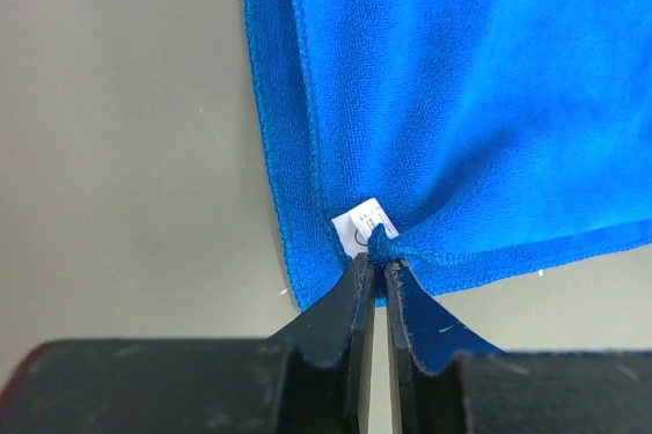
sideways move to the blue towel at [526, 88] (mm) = right by 72
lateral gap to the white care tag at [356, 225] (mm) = left by 9
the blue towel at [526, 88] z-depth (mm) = 223
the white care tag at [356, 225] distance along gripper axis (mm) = 25
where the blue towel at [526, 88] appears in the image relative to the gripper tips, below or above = above
